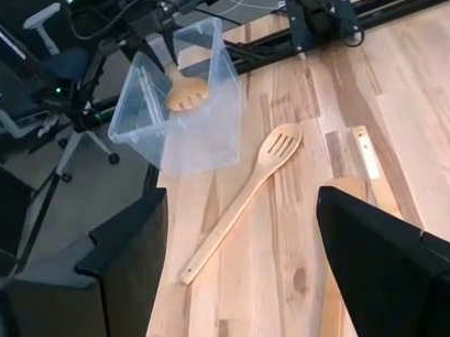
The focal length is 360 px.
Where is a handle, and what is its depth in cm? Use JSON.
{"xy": [238, 205], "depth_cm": 55.4}
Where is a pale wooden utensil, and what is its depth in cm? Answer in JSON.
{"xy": [282, 142], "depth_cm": 59.3}
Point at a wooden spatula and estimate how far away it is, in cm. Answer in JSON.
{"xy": [351, 184], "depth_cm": 49.3}
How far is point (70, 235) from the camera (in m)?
2.042
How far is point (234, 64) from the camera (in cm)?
76.1
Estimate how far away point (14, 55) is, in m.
0.728
